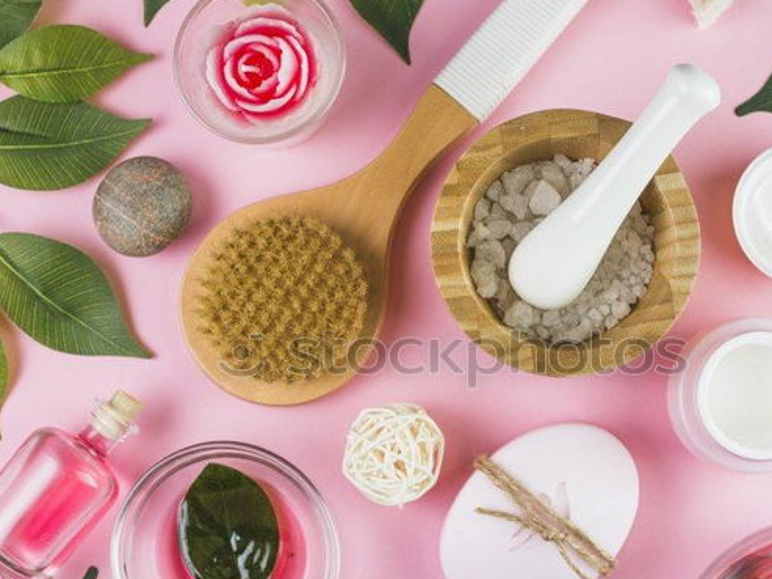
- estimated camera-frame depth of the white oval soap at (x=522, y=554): 582 mm.
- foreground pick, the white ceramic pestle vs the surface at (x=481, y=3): The white ceramic pestle.
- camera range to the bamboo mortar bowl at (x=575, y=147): 562 mm.
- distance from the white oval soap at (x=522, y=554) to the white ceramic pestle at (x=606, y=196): 165 mm.
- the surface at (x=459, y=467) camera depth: 615 mm.
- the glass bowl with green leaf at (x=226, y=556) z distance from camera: 583 mm.
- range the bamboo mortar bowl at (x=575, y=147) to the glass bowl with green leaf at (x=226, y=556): 233 mm.
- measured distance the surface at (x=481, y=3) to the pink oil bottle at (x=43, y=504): 306 mm.
